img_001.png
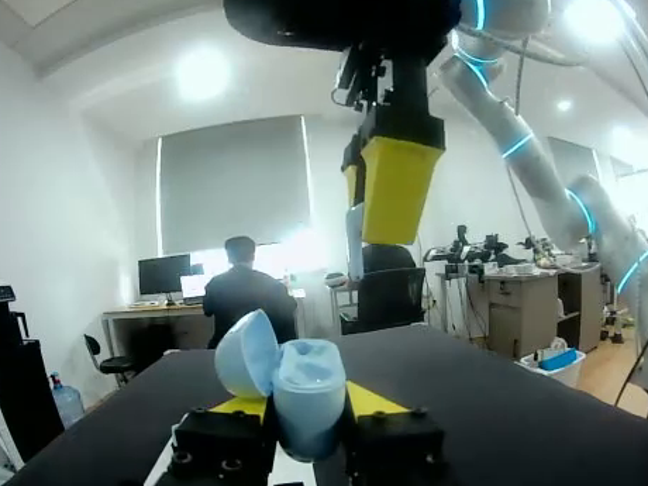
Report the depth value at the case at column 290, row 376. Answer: around 8 cm
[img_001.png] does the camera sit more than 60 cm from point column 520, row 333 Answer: yep
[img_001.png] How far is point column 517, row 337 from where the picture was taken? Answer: around 142 cm
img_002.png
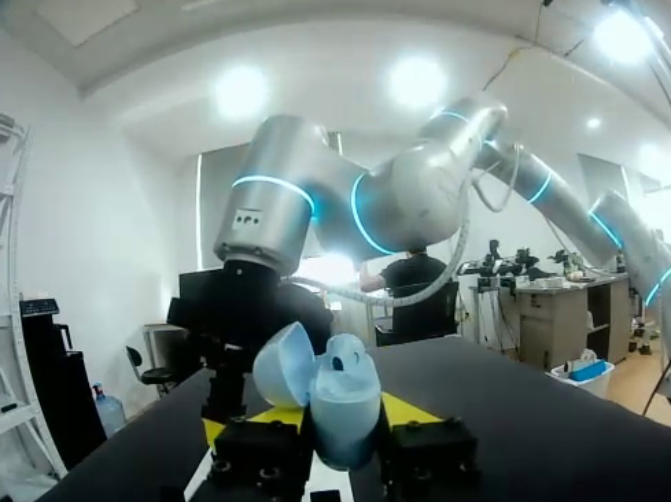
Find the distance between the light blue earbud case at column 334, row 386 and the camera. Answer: around 10 cm
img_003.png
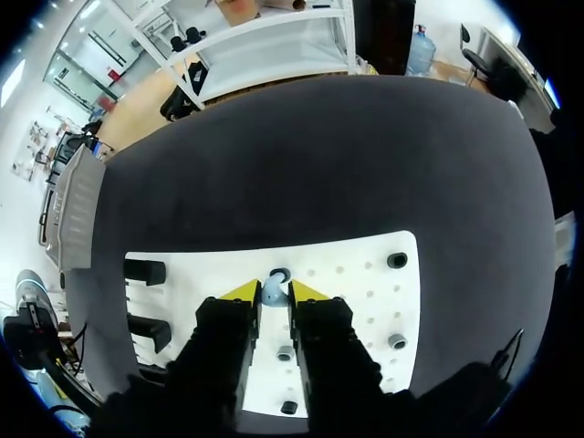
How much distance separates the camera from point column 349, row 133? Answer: around 15 cm
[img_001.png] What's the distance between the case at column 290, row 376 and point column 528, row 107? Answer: around 375 cm
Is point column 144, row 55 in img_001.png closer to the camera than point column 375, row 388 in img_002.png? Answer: nope
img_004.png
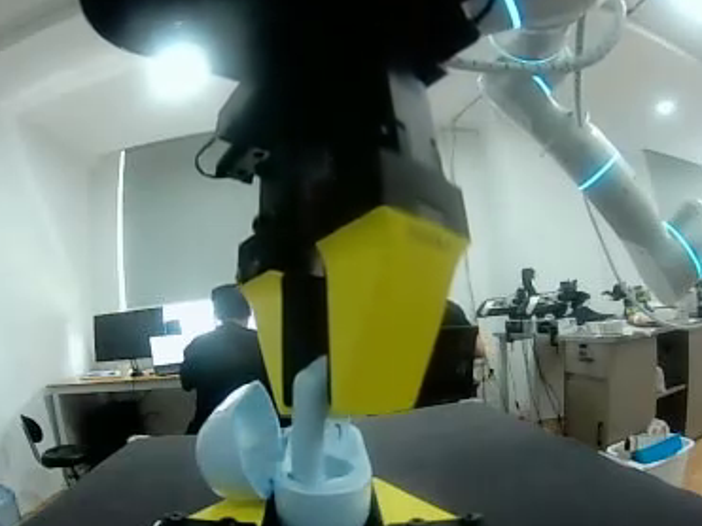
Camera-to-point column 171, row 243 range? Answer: around 266 cm
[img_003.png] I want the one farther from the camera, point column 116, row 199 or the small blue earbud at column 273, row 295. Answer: point column 116, row 199
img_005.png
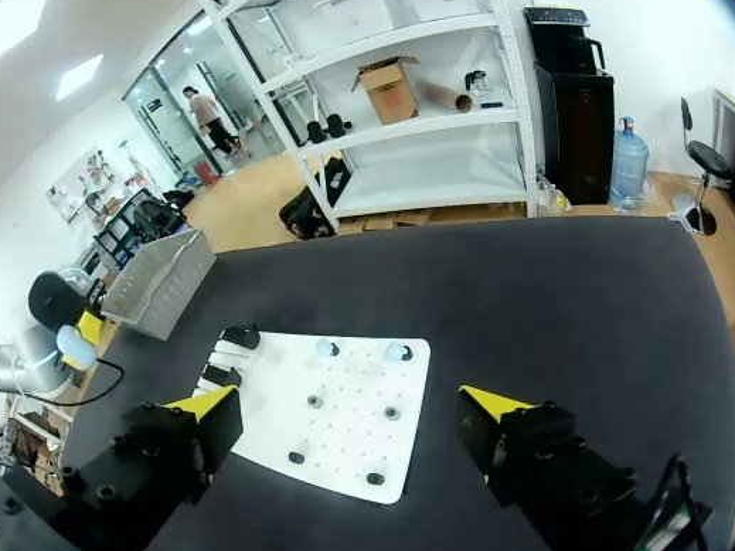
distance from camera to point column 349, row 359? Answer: around 30 cm
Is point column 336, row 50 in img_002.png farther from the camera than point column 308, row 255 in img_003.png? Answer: yep
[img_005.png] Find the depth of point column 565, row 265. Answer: around 29 cm
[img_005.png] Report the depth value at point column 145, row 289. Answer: around 66 cm
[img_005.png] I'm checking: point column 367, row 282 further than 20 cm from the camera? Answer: yep
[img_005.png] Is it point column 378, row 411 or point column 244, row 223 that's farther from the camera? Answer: point column 244, row 223
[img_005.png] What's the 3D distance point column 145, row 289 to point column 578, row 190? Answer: around 185 cm
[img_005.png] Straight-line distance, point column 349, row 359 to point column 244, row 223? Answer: around 250 cm
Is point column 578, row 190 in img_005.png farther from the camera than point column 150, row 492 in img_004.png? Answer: yep
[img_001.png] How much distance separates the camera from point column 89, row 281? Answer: around 177 cm
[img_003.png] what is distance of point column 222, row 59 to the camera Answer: around 124 cm
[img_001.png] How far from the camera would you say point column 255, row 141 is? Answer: around 279 cm
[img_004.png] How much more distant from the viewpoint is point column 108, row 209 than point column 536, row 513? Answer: around 237 cm
